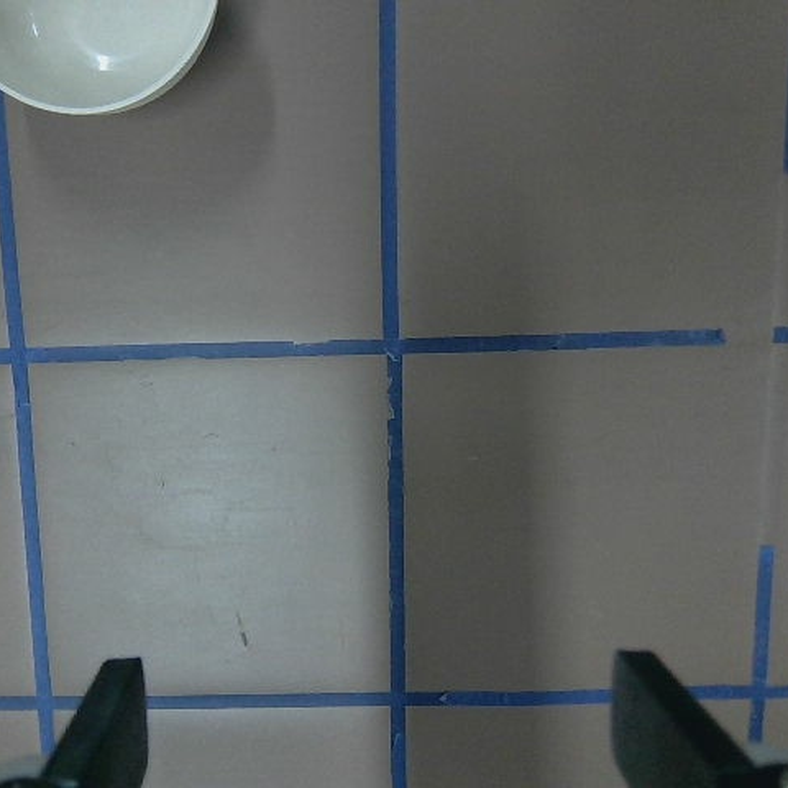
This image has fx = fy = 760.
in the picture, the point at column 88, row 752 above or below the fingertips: Below.
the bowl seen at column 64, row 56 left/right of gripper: Left.
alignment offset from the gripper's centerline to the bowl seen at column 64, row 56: 16.6 centimeters left and 22.8 centimeters up.
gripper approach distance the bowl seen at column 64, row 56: 32.6 centimeters.
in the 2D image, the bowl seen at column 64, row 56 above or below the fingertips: Above.
